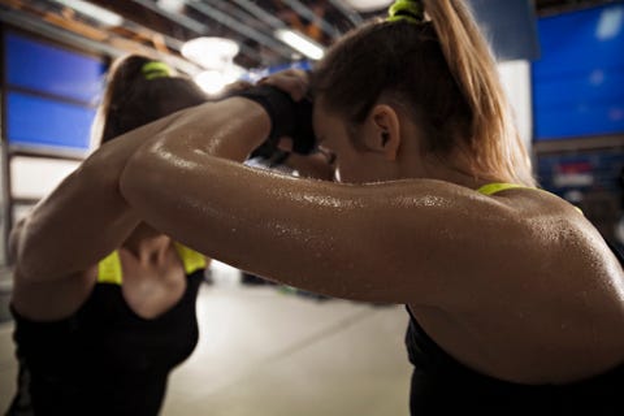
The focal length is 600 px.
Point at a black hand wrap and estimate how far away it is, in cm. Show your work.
Pixel: (284, 116)
Endpoints: (252, 86), (315, 146)
Apparent size = √((315 - 252)² + (146 - 86)²) = 87 px
Real size ≈ 10.0 cm
Distance from the camera = focal length × real size / apparent size = 600 × 10.0 / 87 = 69.0 cm
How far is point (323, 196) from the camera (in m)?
0.446
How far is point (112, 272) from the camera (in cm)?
80.3
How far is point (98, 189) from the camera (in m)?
0.584
